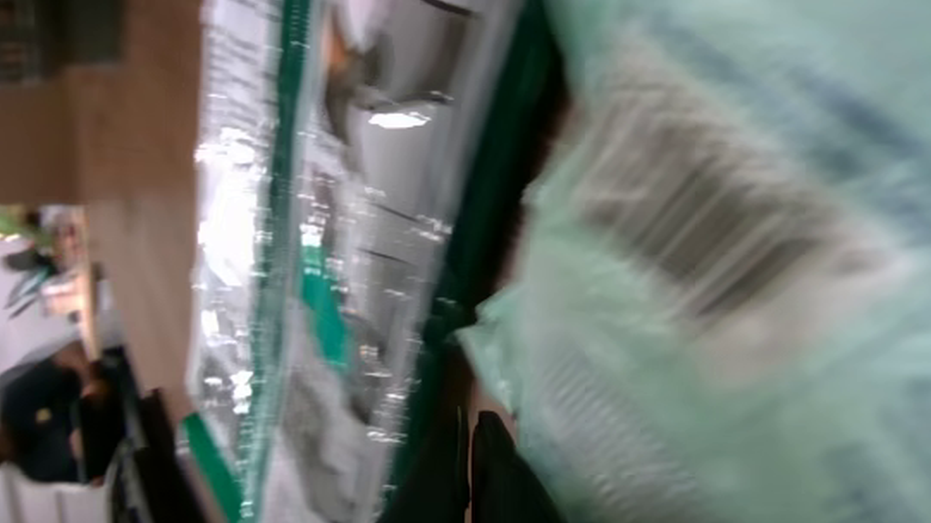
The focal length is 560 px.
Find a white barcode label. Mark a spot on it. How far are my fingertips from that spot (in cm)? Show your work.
Where the fingertips would meet: pixel (468, 437), depth ≈ 9.5 cm
White barcode label: pixel (768, 260), depth ≈ 6.0 cm
Forward = object depth − fingertip depth = 6.0 − 9.5 = -3.5 cm
Right of the fingertips ≈ 3.3 cm
Down from the fingertips ≈ -3.2 cm
Total distance = √(forward² + right² + down²) = √((-3.5)² + 3.3² + (-3.2)²) = 5.8 cm
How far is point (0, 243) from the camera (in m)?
2.055
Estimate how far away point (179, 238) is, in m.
0.286
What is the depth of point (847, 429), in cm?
5.7
